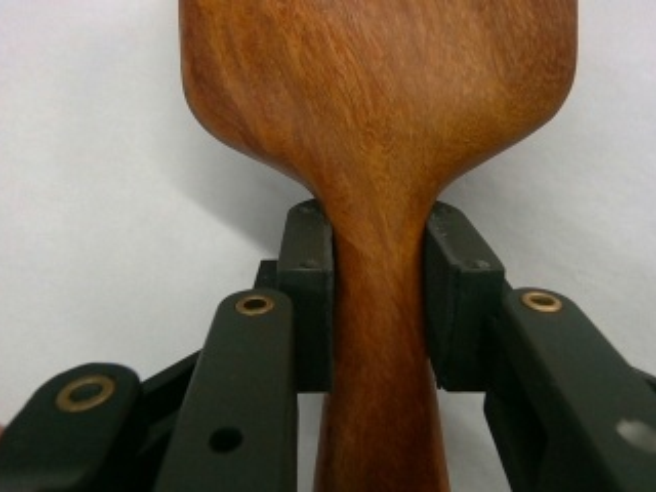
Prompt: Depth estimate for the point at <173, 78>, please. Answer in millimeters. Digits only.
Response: 142

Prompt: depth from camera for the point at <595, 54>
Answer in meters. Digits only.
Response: 0.137

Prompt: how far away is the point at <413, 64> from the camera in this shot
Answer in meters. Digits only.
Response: 0.087

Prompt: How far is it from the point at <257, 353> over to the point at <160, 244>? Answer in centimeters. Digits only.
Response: 7.3

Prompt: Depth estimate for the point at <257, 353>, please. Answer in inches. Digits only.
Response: 2.5

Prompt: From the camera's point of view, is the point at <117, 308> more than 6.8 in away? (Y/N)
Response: N

